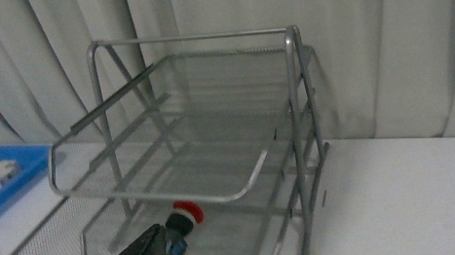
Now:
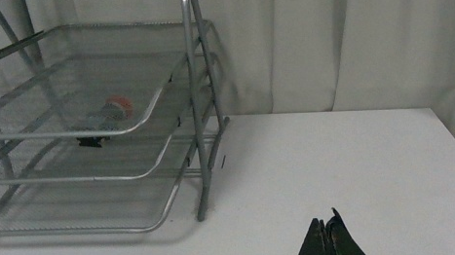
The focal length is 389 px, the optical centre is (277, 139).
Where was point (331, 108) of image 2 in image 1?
[442, 134]
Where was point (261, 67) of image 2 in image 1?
[365, 94]
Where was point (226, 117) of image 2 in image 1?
[326, 142]
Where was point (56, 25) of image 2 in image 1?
[164, 56]
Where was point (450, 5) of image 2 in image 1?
out of view
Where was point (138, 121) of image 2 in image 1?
[244, 186]
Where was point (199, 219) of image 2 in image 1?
out of view
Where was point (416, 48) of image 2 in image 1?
out of view
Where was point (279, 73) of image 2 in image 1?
[384, 100]
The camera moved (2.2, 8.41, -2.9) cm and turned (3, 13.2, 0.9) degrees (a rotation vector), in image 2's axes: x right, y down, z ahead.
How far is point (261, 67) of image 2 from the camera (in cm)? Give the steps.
Same point in image 1: (365, 94)
Lens distortion: small
Corrected for the turn = (365, 94) rotated by (-3, -13.2, -0.9) degrees = (273, 115)
Parallax in y = 115 − 67 = 48 px
Pixels from centre = 115 − 139 = -24 px
Depth = (focal length × move down − pixels from centre × move ahead) ÷ parallax = (389 × 8.41 − (-24) × (-2.9)) ÷ 48 = (3271.49 − 69.6) ÷ 48 = 3201.89 ÷ 48 = 66.7 cm
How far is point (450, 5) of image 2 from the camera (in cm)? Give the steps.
Same point in image 1: out of view, so can't triangulate
Depth ≈ 62.4 cm
